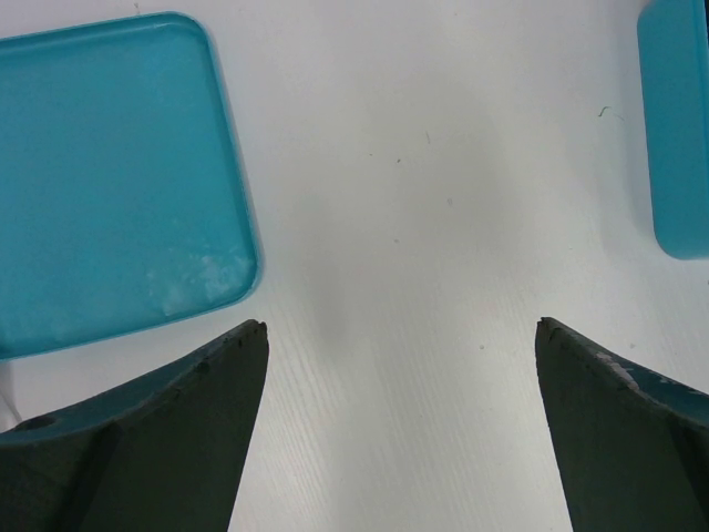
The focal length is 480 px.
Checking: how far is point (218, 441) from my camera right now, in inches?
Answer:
4.4 inches
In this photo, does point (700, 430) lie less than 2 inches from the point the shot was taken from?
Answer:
no
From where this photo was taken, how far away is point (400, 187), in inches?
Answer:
12.1 inches
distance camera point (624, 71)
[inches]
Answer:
12.1 inches
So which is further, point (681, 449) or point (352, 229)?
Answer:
point (352, 229)
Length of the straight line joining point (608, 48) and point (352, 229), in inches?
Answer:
8.5 inches
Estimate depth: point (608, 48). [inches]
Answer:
12.2 inches
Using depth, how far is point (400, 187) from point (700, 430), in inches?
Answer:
10.1 inches
